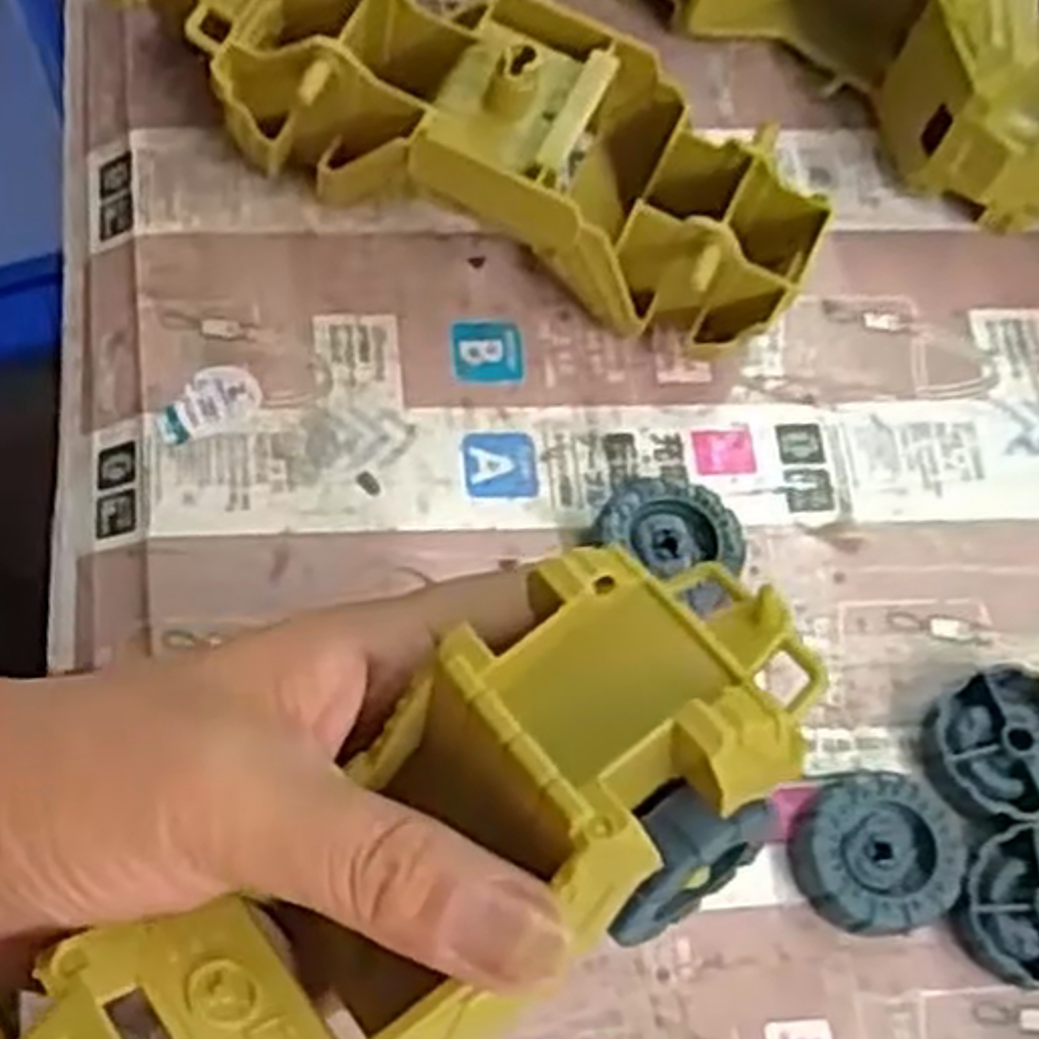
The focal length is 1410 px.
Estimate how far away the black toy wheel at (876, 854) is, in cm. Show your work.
Edges: (786, 848), (968, 848)
Actual span ≈ 4.5 cm
Span in pixels = 968 − 786 = 182 px
Depth = focal length × actual span / span in pixels = 1410 × 4.5 / 182 = 34.9 cm
